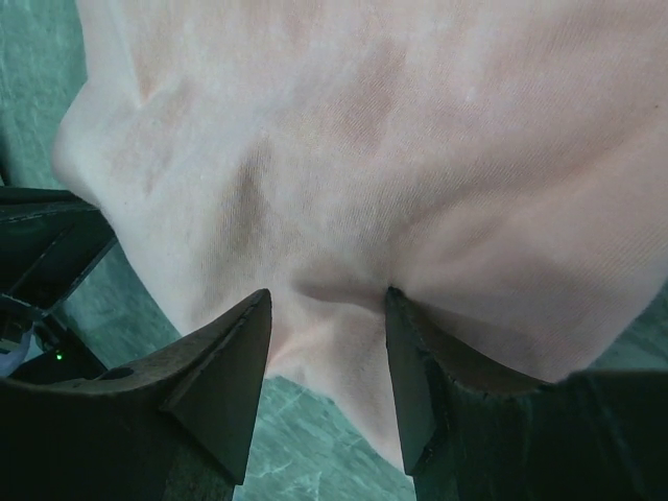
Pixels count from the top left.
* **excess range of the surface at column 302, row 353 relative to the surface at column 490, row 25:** 6.7 centimeters
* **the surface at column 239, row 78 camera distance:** 14.8 centimeters
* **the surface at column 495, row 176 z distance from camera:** 11.6 centimeters
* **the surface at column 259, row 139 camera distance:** 14.9 centimeters
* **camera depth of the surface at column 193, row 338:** 9.7 centimeters
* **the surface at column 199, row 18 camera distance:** 14.4 centimeters
